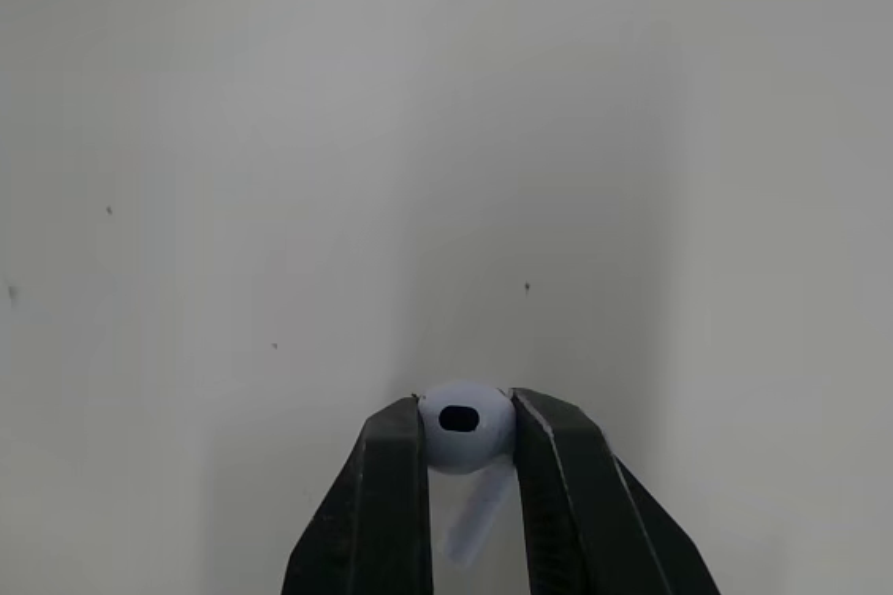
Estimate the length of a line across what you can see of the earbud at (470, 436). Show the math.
Physical span ~ 2.7 cm
Opposite edges: (462, 382), (487, 536)
Span in the image = sqrt((487 - 462)**2 + (536 - 382)**2) = 156 px
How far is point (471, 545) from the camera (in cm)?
10.3
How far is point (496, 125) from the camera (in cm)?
10.3
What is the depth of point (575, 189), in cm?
10.5
